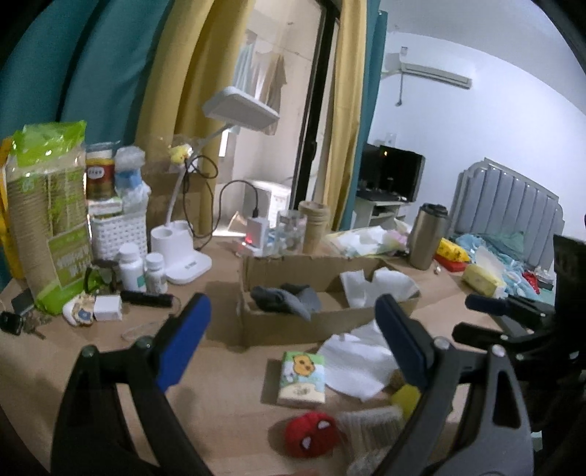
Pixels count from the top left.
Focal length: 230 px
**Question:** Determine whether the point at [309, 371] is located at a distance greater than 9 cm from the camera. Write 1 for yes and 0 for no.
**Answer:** 1

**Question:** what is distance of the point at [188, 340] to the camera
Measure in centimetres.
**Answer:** It's about 8.3 cm away.

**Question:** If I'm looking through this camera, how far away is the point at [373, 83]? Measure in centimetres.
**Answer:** Close to 142.7 cm.

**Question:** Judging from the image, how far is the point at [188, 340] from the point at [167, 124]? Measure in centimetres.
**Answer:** About 53.3 cm.

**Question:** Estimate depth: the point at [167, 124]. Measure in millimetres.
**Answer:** I'd say 431 mm.

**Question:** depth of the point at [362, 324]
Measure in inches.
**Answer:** The camera is 10.9 in from the point at [362, 324].

